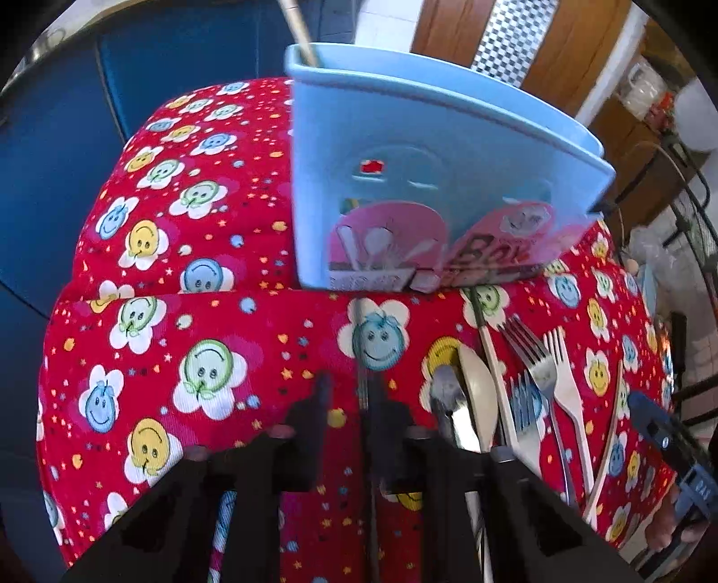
Of the pale blue plastic utensil box seen at (x=418, y=189) and the spot at (x=153, y=221), the lower depth value goes to the pale blue plastic utensil box seen at (x=418, y=189).
The actual distance between the silver metal fork seen at (x=534, y=363) and the pale blue plastic utensil box seen at (x=418, y=189) is close to 11.9 cm.
The silver metal fork seen at (x=534, y=363) is at a depth of 13.3 cm.
Seen from the camera, the spot at (x=530, y=158) lies at a depth of 7.4 cm.
